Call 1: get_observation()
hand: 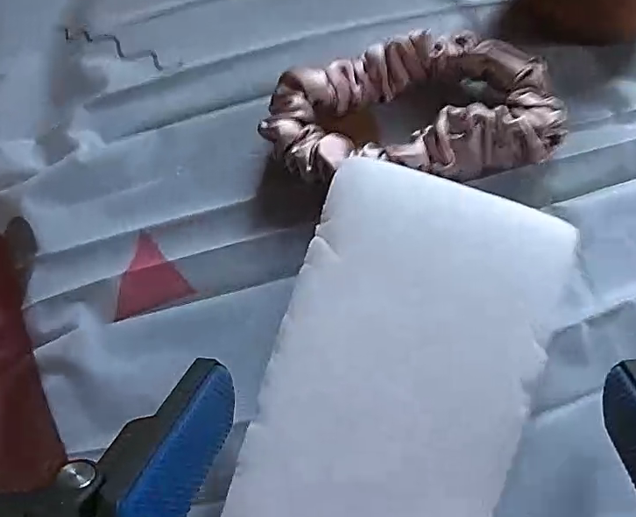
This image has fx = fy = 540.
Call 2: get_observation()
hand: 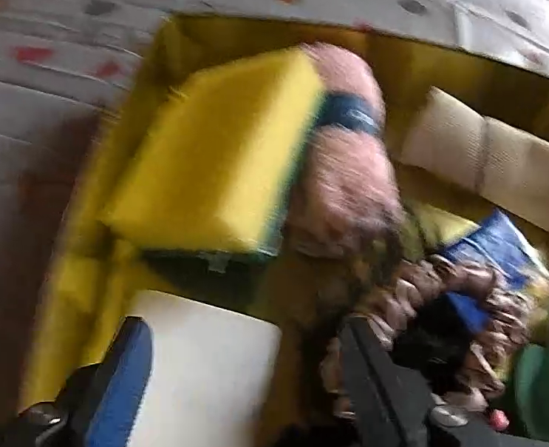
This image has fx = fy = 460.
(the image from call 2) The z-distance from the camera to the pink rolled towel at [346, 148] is 19.8 centimeters.
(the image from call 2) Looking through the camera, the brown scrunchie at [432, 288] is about 15.4 centimeters away.
